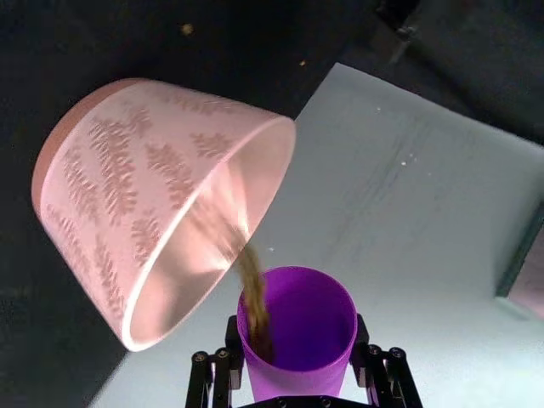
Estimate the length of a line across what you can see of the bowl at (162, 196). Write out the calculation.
Actual span ≈ 9.9 cm
Edges: (76, 277), (222, 99)
Span in pixels = √((222 - 76)² + (277 - 99)²) = 230 px
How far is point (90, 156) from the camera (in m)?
0.130
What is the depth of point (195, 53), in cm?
19.8
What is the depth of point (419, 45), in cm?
69.5
